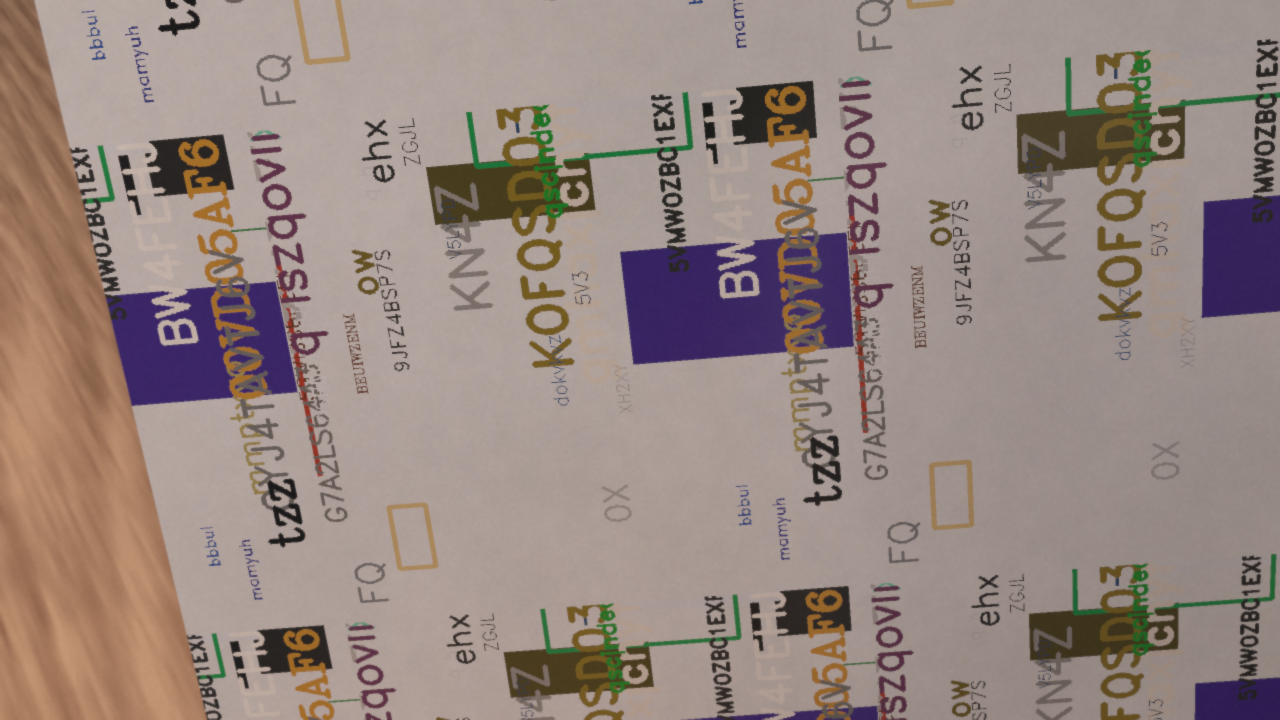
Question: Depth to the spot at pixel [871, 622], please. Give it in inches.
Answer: I'd estimate 14.4 inches.

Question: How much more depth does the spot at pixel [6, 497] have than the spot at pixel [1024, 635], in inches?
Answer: 13.0 inches farther.

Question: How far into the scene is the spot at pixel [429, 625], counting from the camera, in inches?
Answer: Estimated at 14.5 inches.

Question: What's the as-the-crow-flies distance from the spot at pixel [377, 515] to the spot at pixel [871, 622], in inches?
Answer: Straight line: 3.4 inches.

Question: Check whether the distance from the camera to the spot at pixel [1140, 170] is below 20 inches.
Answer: yes

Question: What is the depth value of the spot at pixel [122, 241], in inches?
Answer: Maybe 13.2 inches.

